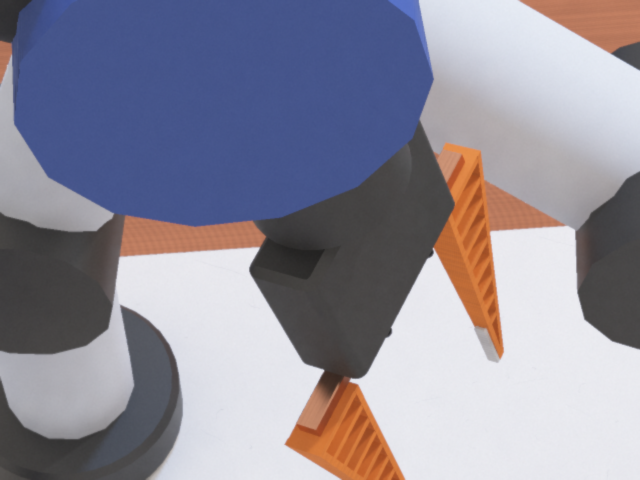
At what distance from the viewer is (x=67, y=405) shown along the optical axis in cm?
104.5

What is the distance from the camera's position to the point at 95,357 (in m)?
1.023

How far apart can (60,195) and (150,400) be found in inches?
9.05

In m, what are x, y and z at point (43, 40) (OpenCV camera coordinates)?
(-0.068, -0.049, 0.478)

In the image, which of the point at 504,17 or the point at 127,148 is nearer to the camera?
the point at 127,148

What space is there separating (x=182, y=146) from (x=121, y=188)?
0.024 meters

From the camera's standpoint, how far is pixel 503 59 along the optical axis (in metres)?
0.771

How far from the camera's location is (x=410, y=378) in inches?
44.65

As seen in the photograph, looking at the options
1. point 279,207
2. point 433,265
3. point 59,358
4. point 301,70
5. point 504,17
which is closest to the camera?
point 301,70

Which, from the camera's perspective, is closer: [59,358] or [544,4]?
[59,358]

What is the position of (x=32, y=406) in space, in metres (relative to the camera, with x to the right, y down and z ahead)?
(-0.156, 0.091, 1.052)

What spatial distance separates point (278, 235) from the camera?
61.4 centimetres

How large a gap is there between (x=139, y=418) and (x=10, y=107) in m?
0.271

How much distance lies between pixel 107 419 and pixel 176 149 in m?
0.574

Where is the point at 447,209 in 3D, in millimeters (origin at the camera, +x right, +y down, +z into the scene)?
(45, -11, 681)

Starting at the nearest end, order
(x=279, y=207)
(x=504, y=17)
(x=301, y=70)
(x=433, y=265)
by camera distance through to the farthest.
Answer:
(x=301, y=70), (x=279, y=207), (x=504, y=17), (x=433, y=265)

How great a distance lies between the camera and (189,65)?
49.2cm

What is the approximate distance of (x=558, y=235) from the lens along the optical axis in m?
1.192

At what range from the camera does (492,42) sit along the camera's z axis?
770mm

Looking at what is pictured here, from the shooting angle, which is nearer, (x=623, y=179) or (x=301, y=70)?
(x=301, y=70)

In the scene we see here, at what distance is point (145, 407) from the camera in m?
1.086

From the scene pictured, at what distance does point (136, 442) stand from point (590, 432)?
26.0cm

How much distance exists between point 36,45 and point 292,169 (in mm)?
87
